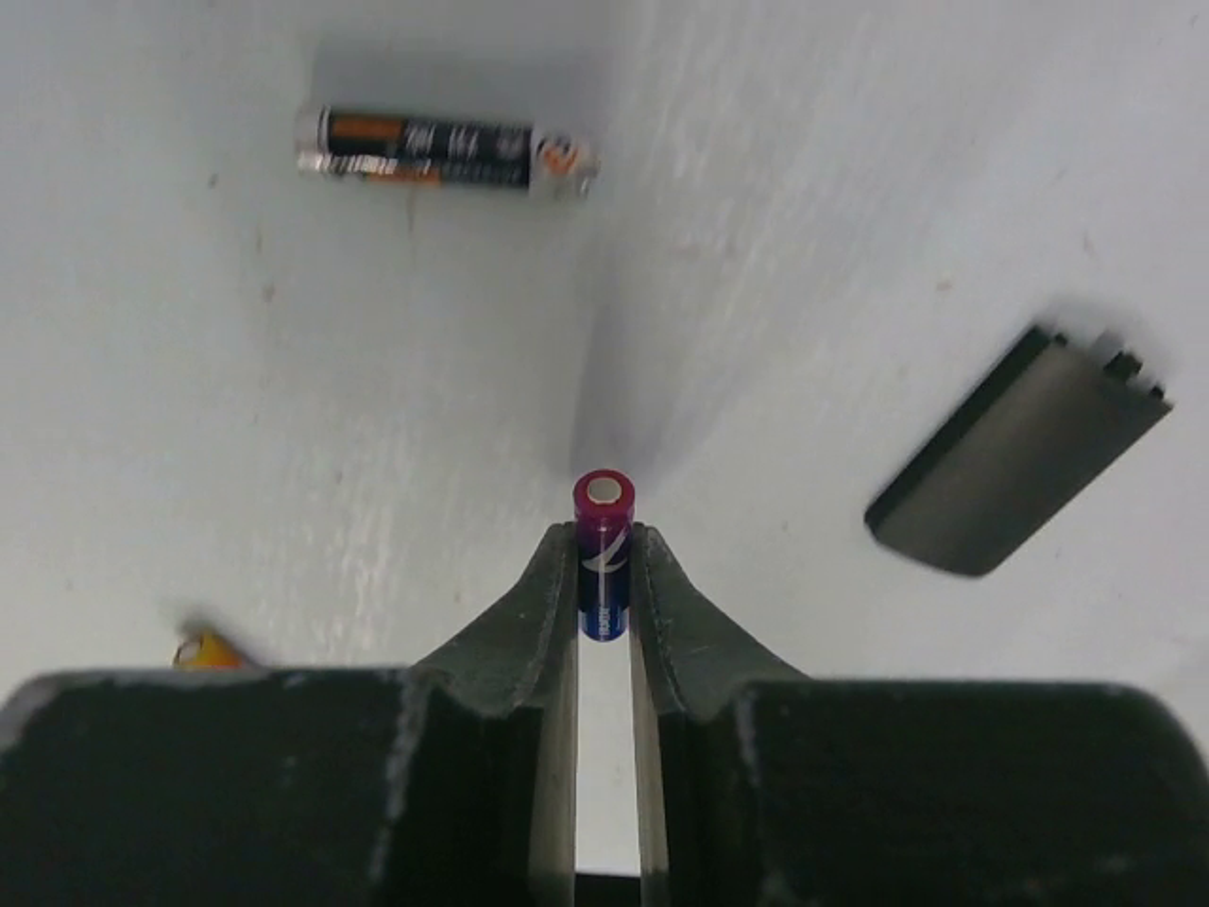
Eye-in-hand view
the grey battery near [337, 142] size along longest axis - 43 millimetres
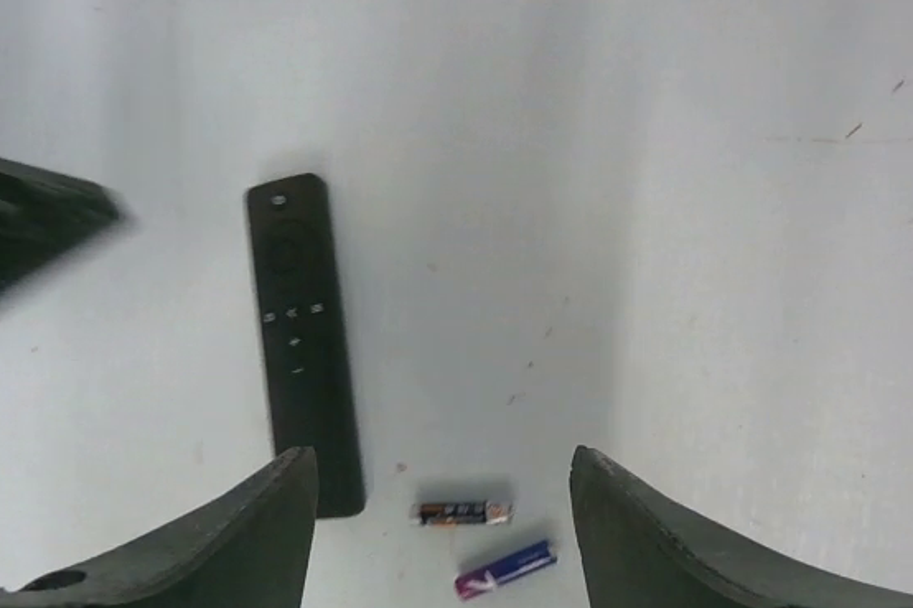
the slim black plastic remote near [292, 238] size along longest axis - 151 millimetres
